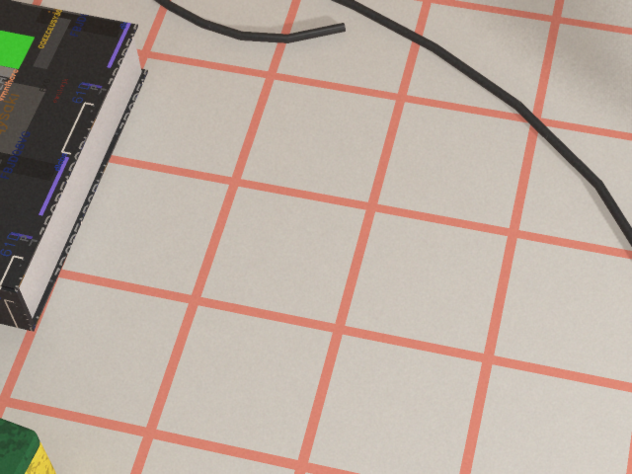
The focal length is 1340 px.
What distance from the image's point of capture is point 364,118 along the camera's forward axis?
0.50 metres

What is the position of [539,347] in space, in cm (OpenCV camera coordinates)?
(7.5, 3.7, 44.7)

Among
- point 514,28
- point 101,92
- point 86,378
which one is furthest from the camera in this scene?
point 514,28

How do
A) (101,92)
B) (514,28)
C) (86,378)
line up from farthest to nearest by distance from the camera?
(514,28), (101,92), (86,378)

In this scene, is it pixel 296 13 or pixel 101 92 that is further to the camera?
pixel 296 13

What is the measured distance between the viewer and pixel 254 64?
0.52 meters

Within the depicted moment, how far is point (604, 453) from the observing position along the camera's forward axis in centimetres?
42.6

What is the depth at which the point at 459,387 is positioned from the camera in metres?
0.44

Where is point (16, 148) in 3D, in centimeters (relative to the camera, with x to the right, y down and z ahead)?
(-10.4, -3.1, 46.6)

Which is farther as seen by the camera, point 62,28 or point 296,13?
point 296,13

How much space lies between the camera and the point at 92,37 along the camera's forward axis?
1.616ft

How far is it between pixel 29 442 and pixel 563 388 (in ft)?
0.56

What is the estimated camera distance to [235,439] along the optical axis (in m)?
0.43

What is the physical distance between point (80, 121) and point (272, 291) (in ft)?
0.30

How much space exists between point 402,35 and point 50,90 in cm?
13.7

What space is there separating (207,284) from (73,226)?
0.180 feet

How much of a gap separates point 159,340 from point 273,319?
39 millimetres

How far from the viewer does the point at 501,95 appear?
502 mm

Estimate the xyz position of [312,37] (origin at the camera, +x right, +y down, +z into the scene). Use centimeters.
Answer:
(-0.1, -7.8, 52.2)

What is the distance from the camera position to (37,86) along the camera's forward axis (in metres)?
0.48

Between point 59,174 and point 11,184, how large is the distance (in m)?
0.02

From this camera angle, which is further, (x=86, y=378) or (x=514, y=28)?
(x=514, y=28)

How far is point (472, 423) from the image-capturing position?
433 mm
